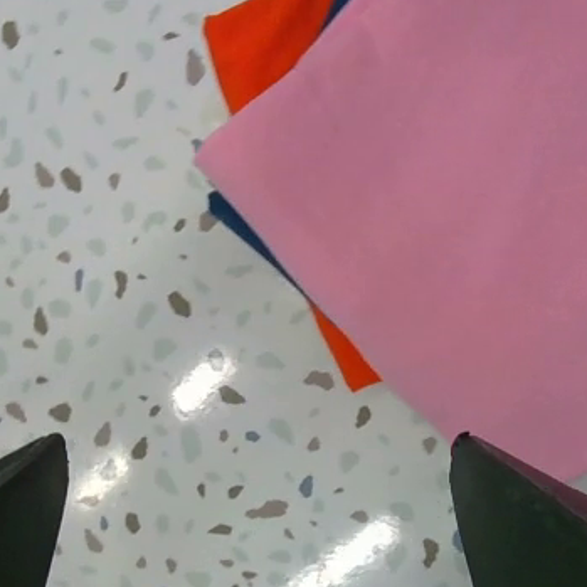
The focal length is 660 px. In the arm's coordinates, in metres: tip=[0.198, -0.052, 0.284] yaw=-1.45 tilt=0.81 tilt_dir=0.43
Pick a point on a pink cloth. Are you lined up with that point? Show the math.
Pink cloth: pixel (515, 170)
Where the gripper would land if lowered vertically: (372, 363)
Error right in the image ≈ 0.060 m
Error up in the image ≈ 0.083 m
Image right, in the arm's axes = (cos(yaw), sin(yaw)) = (cos(-1.45), sin(-1.45)) = (0.121, -0.993)
Image up, in the arm's axes = (-sin(yaw), cos(yaw)) = (0.993, 0.121)
Move = error right × image right + error up × image up = 0.060 × (0.121, -0.993) + 0.083 × (0.993, 0.121) = (0.090, -0.050) m
New position = tip + move = (0.198, -0.052) + (0.090, -0.050) = (0.288, -0.102) m
Distance to move = √(0.090² + (-0.050)²) = 0.103 m
Lined up (within 0.02 m)? 0.103 ≥ 0.02, so no
